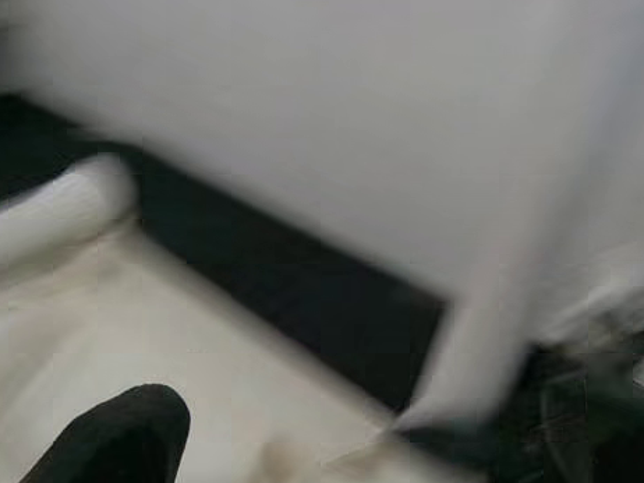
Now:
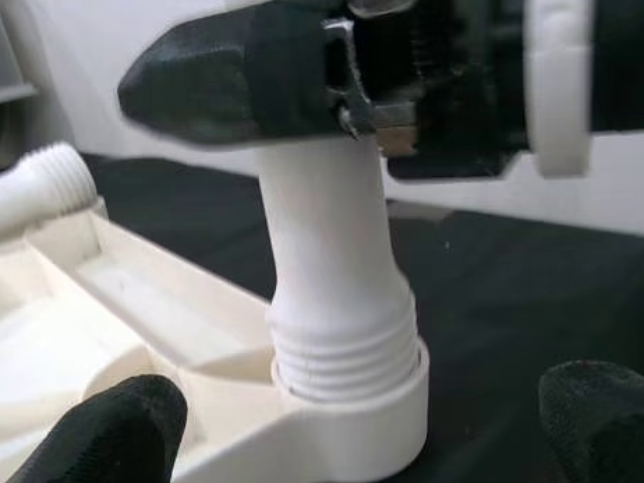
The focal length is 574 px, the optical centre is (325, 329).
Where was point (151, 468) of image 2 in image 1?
on the gripper
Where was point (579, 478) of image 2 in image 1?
on the gripper
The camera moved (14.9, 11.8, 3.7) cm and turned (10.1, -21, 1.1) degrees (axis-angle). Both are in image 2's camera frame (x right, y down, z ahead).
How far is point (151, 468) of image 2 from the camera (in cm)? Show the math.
Same point in image 1: it moves with the camera, so can't triangulate
Estimated depth ≈ 8.1 cm
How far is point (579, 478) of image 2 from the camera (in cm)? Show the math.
Same point in image 1: it moves with the camera, so can't triangulate
Estimated depth ≈ 8.7 cm
